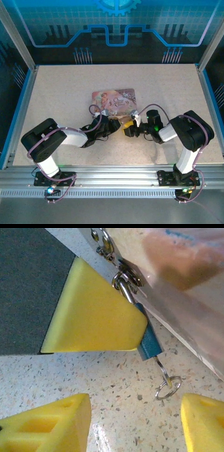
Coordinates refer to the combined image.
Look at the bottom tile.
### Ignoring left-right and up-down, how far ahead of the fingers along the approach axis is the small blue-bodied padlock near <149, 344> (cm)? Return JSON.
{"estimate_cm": 1.2}

